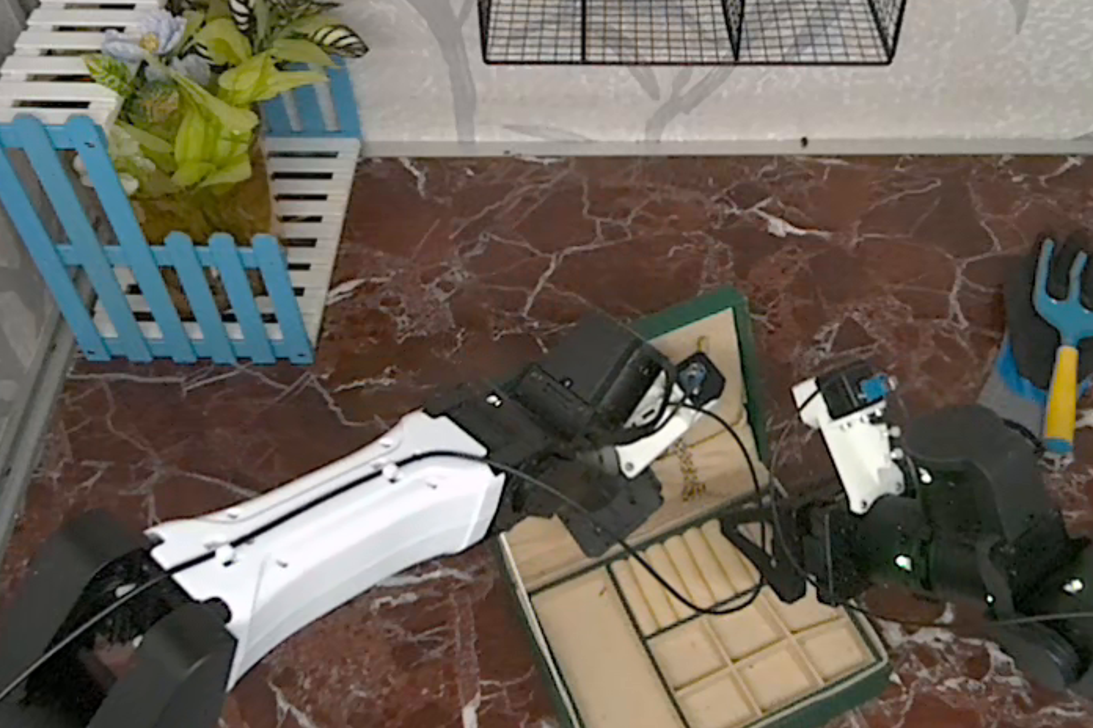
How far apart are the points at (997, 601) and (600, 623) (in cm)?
31.8
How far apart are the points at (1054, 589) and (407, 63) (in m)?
0.811
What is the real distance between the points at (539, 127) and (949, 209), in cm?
44.1
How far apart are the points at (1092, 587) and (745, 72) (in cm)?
70.3
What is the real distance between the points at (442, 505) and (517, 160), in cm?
70.6
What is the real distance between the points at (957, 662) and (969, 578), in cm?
24.8
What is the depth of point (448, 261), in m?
1.141
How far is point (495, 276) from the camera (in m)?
1.128
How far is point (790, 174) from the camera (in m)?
1.221
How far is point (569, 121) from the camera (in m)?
1.246
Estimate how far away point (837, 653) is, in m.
0.850
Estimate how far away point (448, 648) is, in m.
0.893
